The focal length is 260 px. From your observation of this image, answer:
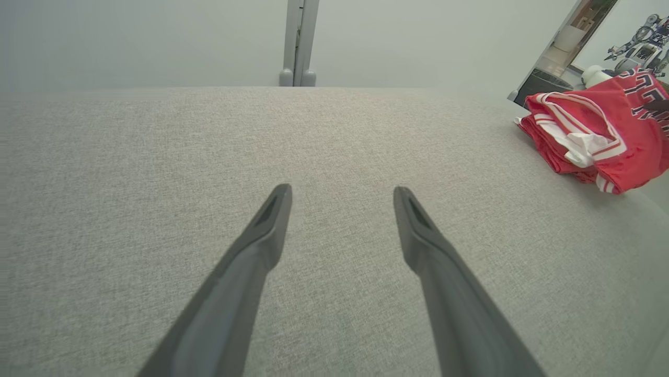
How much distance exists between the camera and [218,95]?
0.323 metres

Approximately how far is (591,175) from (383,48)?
63.1cm

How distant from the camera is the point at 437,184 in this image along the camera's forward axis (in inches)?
10.78

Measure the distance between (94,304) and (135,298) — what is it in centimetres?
2.1

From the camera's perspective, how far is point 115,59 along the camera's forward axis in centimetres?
54.0

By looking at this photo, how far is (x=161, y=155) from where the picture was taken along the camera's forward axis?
222mm

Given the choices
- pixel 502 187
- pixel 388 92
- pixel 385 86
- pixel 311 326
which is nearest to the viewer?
pixel 311 326

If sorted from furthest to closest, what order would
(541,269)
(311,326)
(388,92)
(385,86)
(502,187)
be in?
(385,86), (388,92), (502,187), (541,269), (311,326)

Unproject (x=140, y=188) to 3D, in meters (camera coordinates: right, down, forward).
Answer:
(-0.151, 0.007, 0.194)

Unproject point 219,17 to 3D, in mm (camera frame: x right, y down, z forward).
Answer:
(-262, -372, 569)

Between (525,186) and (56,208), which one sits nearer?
(56,208)

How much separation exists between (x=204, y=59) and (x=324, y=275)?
2.133 ft

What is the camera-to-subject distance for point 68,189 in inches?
7.09

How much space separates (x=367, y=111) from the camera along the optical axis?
1.194 feet

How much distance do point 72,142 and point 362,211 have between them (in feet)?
0.863

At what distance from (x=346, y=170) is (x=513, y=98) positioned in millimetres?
1233

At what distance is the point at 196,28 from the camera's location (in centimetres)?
56.7

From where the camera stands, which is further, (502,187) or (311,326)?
(502,187)

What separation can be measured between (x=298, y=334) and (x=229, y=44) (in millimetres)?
673

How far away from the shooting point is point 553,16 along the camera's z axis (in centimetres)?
87.6

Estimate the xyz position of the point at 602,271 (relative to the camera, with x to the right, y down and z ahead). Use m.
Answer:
(0.288, 0.099, 0.256)

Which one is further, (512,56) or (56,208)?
(512,56)

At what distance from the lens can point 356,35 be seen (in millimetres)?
728
